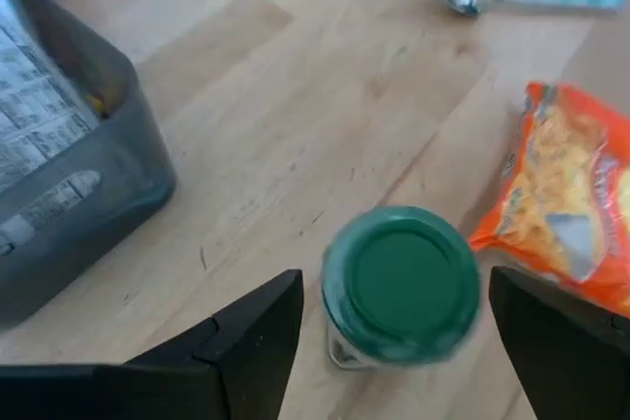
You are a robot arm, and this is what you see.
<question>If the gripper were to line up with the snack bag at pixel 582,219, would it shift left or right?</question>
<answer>Hmm, right.</answer>
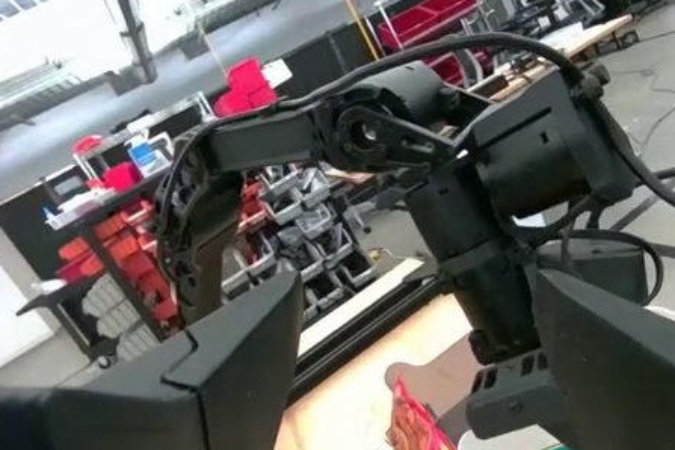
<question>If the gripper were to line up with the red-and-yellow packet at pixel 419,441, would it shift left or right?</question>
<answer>Hmm, right.</answer>
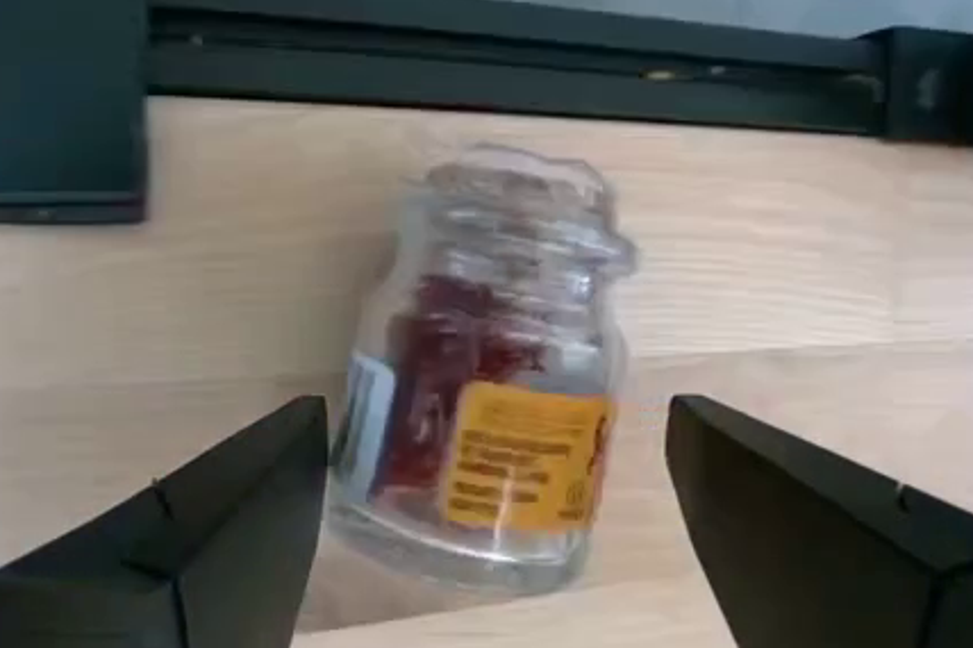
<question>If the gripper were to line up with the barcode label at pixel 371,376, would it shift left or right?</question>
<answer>Hmm, left.</answer>
